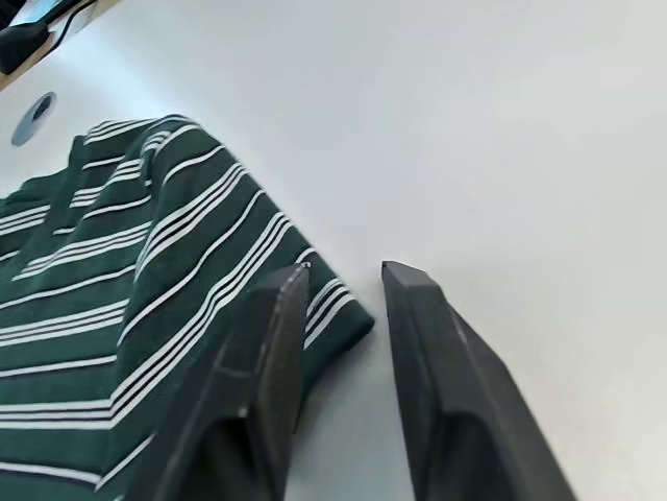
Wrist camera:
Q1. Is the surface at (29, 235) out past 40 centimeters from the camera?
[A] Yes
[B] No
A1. [B]

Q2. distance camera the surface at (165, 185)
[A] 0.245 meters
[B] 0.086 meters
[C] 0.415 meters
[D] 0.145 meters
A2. [D]

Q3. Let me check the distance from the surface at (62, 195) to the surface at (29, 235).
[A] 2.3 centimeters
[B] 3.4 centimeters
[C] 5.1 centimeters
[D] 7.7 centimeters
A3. [B]

